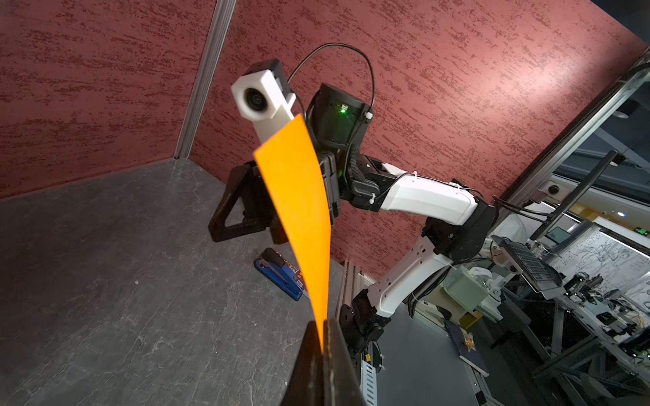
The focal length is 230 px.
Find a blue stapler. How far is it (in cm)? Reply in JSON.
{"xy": [272, 265], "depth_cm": 62.3}
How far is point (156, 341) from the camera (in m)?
0.39
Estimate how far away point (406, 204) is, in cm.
35.8
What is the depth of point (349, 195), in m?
0.31
